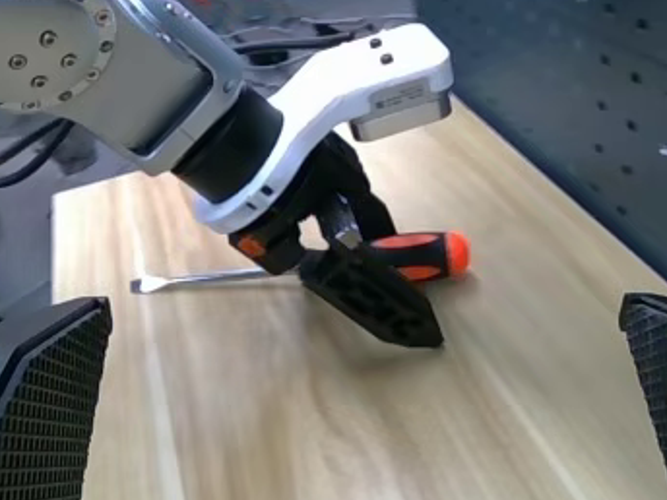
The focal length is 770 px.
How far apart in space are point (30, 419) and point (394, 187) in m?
0.404

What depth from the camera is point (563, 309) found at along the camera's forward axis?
0.360 meters

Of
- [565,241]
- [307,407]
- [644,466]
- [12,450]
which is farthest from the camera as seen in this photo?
[565,241]

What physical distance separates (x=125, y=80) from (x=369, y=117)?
0.094 metres

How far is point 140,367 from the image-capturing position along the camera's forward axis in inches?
14.54

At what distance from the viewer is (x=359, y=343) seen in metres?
0.360

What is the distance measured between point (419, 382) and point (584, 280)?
0.330ft

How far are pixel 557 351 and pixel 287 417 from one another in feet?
0.395

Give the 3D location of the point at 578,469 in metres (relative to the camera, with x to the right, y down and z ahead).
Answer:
(0.091, 0.082, 0.288)

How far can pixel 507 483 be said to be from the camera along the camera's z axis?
288 mm

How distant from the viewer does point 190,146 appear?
0.294m

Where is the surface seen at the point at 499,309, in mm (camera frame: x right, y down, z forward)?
(78, 28, 366)

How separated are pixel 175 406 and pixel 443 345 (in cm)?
12.5

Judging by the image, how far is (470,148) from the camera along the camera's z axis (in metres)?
0.491

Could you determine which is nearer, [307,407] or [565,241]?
[307,407]

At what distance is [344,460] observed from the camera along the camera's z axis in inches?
12.09

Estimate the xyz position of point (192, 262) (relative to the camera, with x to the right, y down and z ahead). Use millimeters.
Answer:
(-80, 7, 435)

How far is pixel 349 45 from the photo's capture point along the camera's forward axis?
0.317 metres

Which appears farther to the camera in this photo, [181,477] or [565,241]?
[565,241]

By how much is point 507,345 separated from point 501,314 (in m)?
0.021

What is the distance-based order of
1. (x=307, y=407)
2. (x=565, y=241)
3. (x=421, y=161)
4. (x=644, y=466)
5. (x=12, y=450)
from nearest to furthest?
(x=12, y=450) < (x=644, y=466) < (x=307, y=407) < (x=565, y=241) < (x=421, y=161)

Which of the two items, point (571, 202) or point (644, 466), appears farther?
point (571, 202)

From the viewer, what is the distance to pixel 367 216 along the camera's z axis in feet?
1.156
